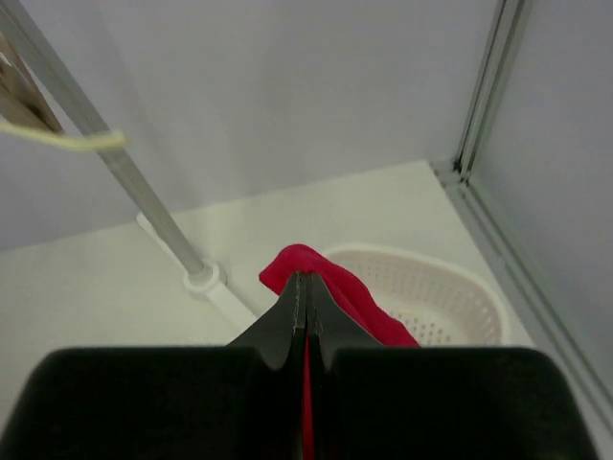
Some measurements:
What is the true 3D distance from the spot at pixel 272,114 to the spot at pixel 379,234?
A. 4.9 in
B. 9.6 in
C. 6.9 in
B

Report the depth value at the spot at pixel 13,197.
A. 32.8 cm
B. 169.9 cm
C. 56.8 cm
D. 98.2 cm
C

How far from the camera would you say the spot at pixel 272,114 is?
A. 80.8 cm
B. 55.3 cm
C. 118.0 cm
B

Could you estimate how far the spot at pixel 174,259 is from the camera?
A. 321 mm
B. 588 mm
B

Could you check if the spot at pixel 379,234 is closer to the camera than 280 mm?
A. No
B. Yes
A

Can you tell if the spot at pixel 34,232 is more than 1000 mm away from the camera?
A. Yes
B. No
B

